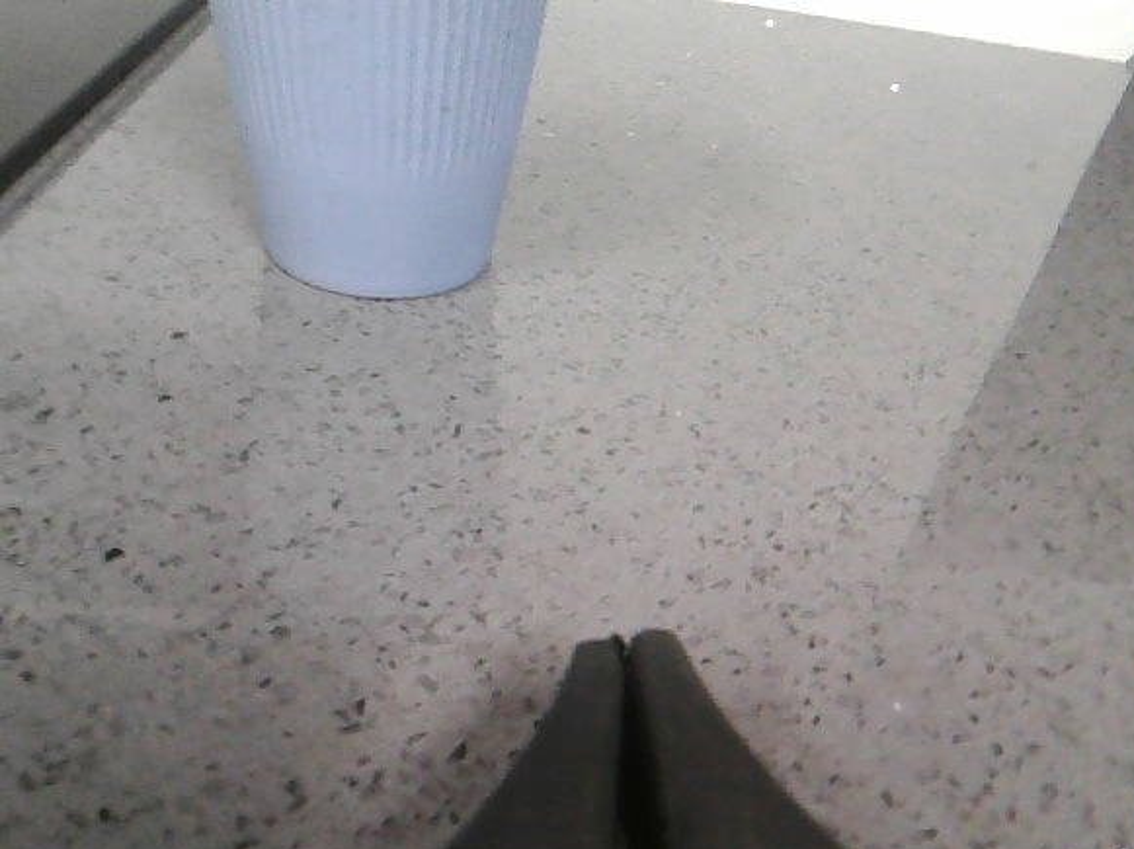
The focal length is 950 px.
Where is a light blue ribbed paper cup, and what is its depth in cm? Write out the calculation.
Pixel: (379, 108)
Edges: (246, 148), (514, 148)
Apparent size = 514 - 246 = 268 px
Physical size ~ 5.9 cm
Distance from the camera = focal length * physical size / apparent size = 950 * 5.9 / 268 = 20.9 cm
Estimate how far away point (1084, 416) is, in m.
0.246
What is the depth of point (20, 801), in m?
0.123
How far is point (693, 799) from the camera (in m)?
0.078
